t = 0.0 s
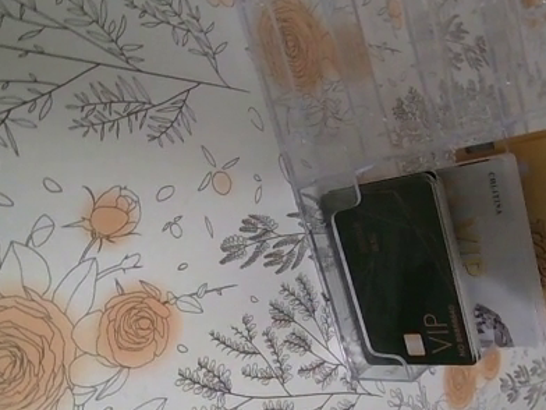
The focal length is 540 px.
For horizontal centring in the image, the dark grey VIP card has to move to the left.
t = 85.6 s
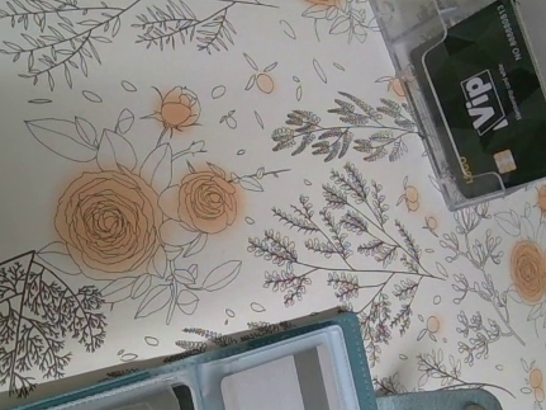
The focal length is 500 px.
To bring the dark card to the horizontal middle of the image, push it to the left.
